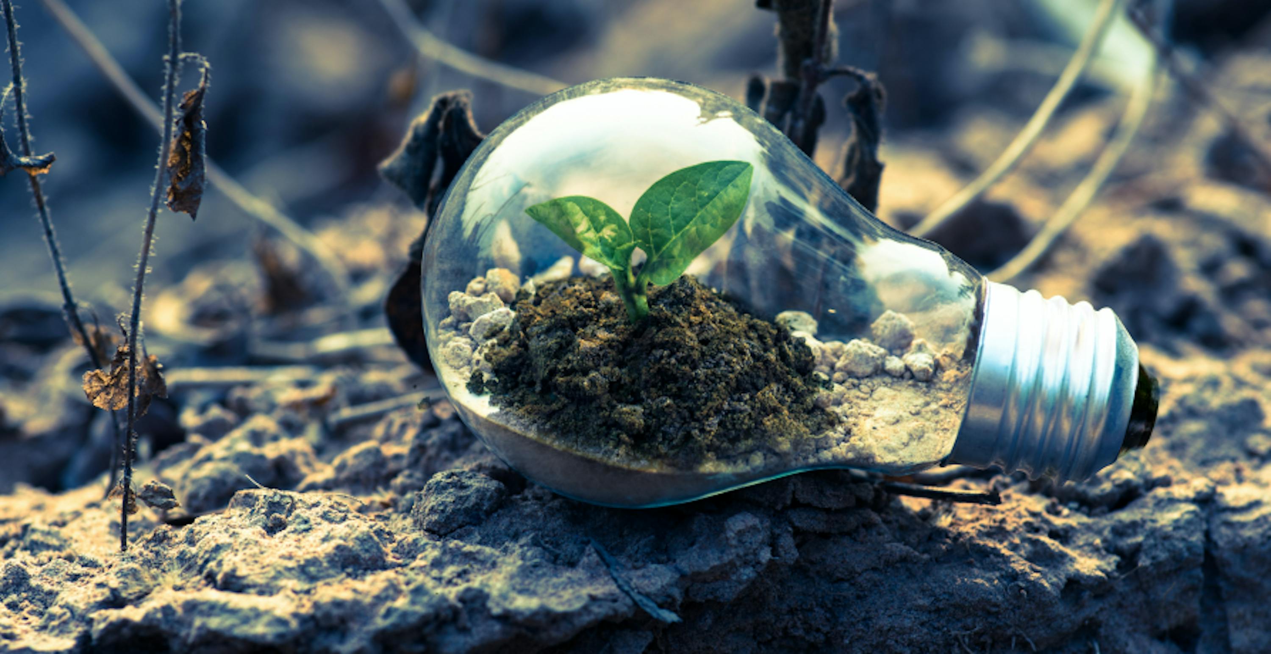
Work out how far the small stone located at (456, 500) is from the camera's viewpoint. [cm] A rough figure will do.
17 cm.
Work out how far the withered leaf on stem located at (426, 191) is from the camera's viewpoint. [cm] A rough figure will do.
21 cm.
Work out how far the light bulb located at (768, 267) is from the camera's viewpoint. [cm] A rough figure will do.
18 cm.
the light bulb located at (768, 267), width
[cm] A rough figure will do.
5 cm.
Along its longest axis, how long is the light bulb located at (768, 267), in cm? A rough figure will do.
10 cm.
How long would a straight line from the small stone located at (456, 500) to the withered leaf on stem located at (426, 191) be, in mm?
59 mm.
